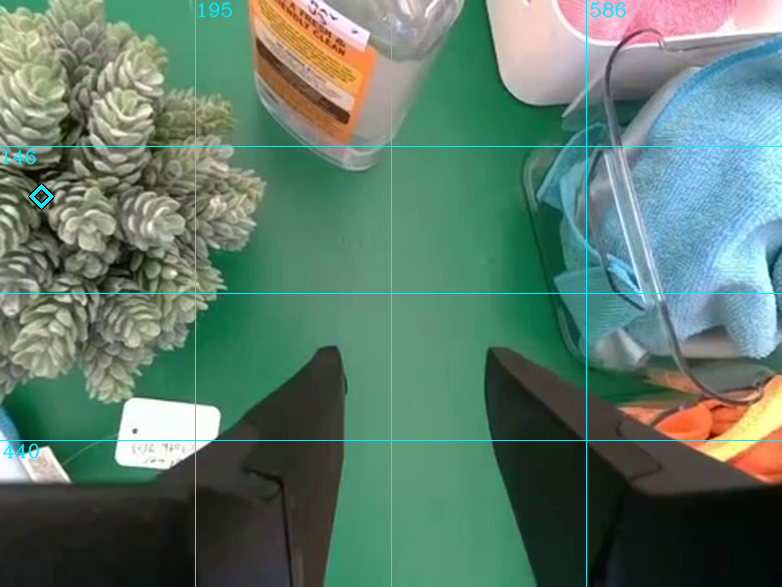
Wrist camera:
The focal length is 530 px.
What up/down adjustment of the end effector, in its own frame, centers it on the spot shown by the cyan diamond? To bring the jaws onto the spot shown by the cyan diamond vertically in the wrist view, the gripper should travel 25 millimeters up.
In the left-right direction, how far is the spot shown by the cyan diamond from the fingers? Laterally, the spot shown by the cyan diamond lies away from the gripper tips by 114 millimeters left.
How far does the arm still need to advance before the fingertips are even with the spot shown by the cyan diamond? The remaining forward travel before the fingers are even with the spot shown by the cyan diamond is 73 millimeters.
